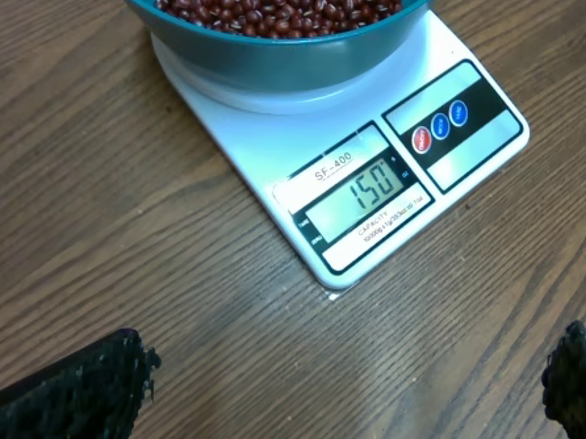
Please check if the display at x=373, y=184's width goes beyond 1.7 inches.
No.
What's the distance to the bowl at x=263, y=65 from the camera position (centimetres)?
16.8 centimetres.
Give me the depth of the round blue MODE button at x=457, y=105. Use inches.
9.6 inches.
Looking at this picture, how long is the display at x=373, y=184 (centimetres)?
5.1 centimetres.
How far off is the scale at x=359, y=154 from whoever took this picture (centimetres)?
22.8 centimetres.
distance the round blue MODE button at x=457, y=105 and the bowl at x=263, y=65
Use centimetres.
12.2 centimetres.
